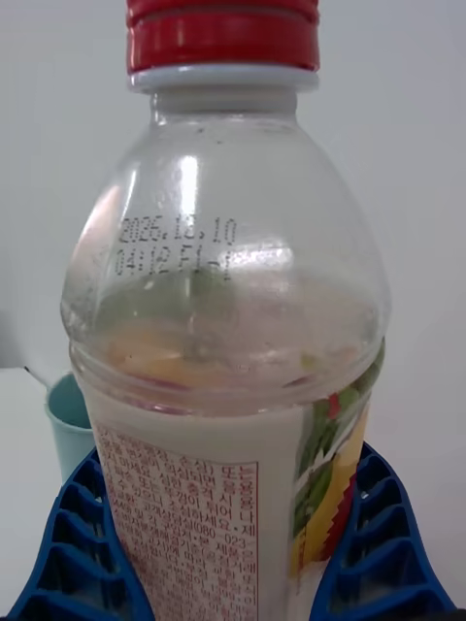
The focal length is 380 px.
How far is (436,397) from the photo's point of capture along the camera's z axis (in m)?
0.29

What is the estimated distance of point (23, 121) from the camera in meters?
0.63

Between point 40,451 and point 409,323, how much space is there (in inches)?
25.23

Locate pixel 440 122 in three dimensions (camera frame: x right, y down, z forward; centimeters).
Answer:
(15.9, -14.4, 28.3)

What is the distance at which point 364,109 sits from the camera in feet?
1.02

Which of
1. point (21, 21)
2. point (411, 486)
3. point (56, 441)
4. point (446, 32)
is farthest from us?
point (21, 21)

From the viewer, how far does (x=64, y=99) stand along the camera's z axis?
21.03 inches

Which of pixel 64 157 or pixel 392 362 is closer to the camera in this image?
pixel 392 362

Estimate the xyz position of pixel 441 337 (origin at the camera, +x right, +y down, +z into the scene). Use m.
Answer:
(0.160, 0.018, 0.285)

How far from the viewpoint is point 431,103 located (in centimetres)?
28.5

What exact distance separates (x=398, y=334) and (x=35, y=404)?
76.4cm

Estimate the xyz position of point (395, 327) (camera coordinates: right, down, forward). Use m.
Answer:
(0.136, 0.011, 0.310)

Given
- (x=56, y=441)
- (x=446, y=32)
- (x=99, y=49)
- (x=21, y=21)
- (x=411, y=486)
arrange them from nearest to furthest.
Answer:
(x=446, y=32) → (x=411, y=486) → (x=56, y=441) → (x=99, y=49) → (x=21, y=21)

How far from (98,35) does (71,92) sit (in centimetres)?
9.3

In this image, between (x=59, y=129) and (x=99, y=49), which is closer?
(x=99, y=49)

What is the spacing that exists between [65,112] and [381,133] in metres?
0.45

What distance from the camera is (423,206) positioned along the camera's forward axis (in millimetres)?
297

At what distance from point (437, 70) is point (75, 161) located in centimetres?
46.7

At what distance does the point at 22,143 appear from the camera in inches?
25.36

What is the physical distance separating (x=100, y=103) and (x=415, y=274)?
1.425 ft

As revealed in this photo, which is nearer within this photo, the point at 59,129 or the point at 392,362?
the point at 392,362

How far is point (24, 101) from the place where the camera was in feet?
1.99

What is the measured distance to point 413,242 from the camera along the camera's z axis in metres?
0.31
